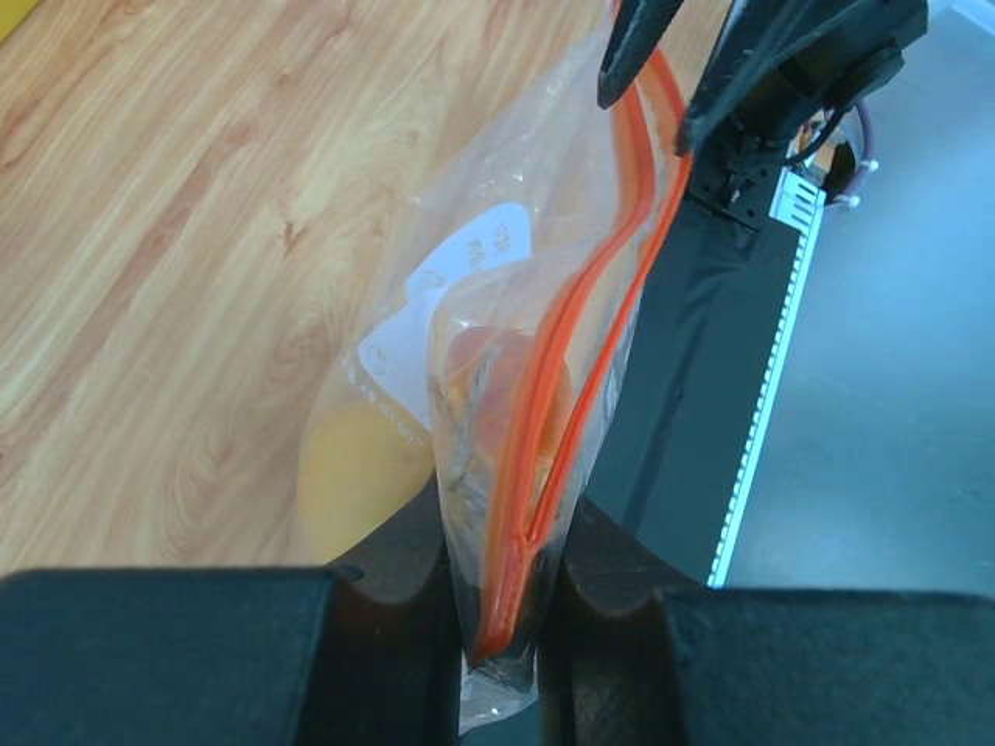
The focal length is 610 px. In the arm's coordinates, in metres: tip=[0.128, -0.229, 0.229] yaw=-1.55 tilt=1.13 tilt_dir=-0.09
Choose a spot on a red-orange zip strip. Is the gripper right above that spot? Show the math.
Red-orange zip strip: pixel (516, 536)
Going straight down, the gripper lands at: (503, 460)
Error right in the picture: about -0.010 m, after correcting for the viewing angle (in raw pixels, the point is right of the landing spot)
Error up in the picture: about -0.018 m
Picture right, in the arm's axes = (cos(yaw), sin(yaw)) = (cos(-1.55), sin(-1.55)) = (0.021, -1.000)
Picture up, in the arm's axes = (-sin(yaw), cos(yaw)) = (1.000, 0.021)
Move = error right * picture right + error up * picture up = -0.010 * (0.021, -1.000) + (-0.018) * (1.000, 0.021) = (-0.018, 0.010) m
New position = tip + move = (0.128, -0.229) + (-0.018, 0.010) = (0.110, -0.219) m
Distance to move = sqrt((-0.018)^2 + 0.010^2) = 0.021 m
Lined up (within 0.02 m)? 0.021 >= 0.02, so no
